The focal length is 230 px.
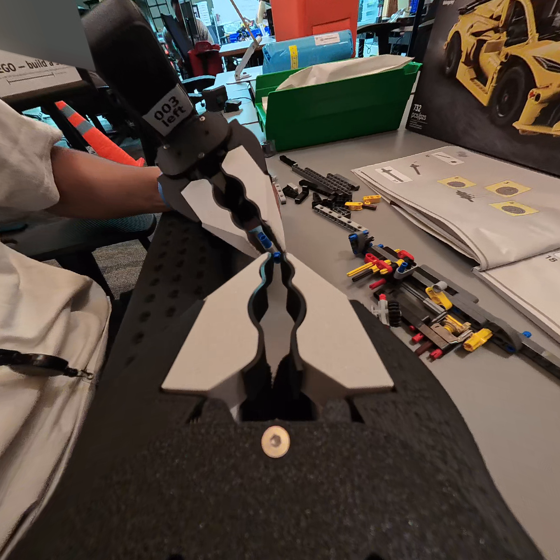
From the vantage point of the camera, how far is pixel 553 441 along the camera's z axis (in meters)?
0.138

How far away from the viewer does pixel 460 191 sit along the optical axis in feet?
1.011

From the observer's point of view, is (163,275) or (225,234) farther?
(163,275)

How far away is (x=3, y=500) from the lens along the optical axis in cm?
15.4

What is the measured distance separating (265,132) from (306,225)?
0.265 m

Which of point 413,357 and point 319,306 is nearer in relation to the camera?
point 413,357

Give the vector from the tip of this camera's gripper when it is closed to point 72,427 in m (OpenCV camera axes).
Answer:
(-0.168, 0.135, 0.038)

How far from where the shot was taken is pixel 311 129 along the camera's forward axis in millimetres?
463

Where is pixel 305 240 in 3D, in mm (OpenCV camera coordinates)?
(32, -49, 290)

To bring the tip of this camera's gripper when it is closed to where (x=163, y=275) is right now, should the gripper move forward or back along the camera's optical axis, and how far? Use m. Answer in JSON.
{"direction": "forward", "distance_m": 0.093}

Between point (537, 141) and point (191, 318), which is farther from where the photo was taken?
point (537, 141)

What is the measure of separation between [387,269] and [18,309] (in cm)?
32.3

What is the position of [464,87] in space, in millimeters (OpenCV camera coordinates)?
(292, -305, 372)

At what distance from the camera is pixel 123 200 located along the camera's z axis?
0.327 metres

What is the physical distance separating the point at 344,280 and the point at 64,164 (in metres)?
0.380

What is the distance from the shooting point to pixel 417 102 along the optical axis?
17.62 inches

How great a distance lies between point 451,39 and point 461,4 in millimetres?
35

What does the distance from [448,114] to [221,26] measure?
6.096 meters

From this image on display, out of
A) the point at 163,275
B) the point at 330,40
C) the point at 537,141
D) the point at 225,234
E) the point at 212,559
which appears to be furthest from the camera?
the point at 330,40

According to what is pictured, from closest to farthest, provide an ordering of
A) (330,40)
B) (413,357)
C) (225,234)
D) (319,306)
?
(413,357) < (319,306) < (225,234) < (330,40)

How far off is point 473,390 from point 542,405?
3.8 cm

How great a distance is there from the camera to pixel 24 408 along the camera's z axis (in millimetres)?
171

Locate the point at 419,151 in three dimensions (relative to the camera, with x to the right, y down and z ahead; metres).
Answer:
(0.248, -0.228, 0.417)

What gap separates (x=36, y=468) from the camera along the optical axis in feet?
0.551

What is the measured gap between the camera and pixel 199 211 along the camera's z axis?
18.6cm

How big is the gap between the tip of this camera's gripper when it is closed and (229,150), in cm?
11.2

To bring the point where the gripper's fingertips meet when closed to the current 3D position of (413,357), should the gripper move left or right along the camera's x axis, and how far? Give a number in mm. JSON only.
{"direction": "right", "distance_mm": 42}
